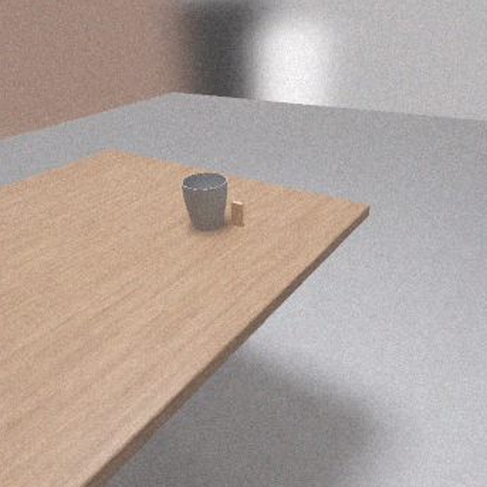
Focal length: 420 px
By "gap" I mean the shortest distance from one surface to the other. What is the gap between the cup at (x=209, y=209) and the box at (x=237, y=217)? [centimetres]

0.9 centimetres.

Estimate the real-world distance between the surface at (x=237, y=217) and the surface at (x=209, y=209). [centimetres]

7.3 centimetres.

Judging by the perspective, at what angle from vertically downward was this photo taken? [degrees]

60°.

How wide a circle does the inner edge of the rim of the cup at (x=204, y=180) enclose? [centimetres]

9.0 centimetres.

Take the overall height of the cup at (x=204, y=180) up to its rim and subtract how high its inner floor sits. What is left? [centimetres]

9.5 centimetres.

